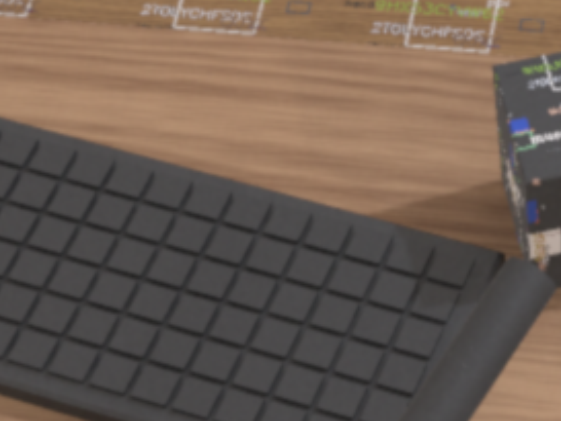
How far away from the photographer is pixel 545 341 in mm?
1107

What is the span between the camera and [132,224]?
1.150 metres

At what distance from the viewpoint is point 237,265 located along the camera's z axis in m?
1.132

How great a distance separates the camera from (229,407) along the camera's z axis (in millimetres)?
1086

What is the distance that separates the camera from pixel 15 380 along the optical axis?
1.111m

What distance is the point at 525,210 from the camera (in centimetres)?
108.5

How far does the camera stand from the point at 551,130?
1076mm
